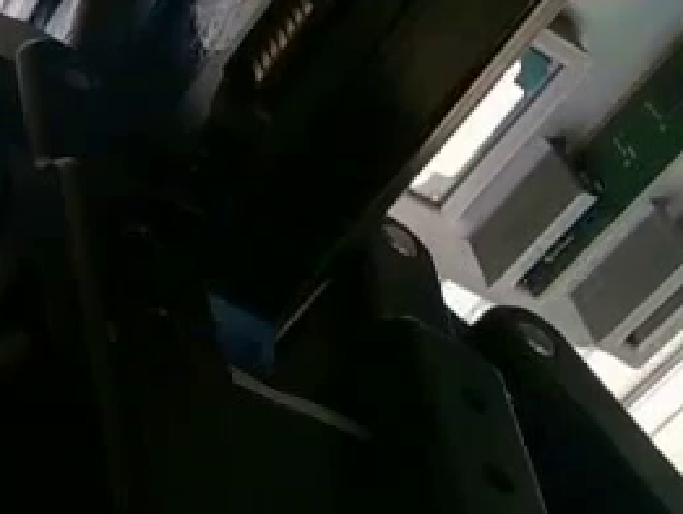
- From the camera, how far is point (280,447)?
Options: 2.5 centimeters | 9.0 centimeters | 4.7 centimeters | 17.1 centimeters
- 9.0 centimeters
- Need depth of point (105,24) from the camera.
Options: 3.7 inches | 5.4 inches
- 5.4 inches
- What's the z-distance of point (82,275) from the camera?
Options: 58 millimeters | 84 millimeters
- 84 millimeters
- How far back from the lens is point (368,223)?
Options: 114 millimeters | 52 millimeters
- 114 millimeters
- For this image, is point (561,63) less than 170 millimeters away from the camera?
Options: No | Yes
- No
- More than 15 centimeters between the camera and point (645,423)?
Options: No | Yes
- Yes
